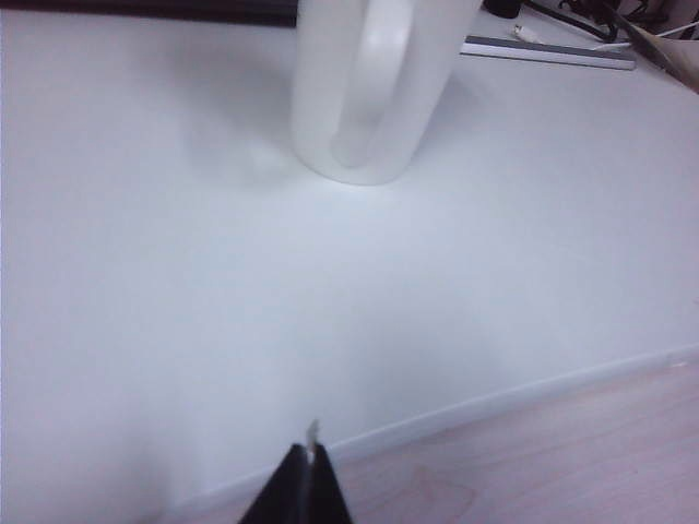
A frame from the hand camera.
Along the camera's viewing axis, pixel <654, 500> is 18 cm out.
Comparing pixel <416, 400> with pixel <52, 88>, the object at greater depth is pixel <52, 88>.
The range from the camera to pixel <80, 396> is 15 cm.
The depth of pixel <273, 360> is 18 cm.
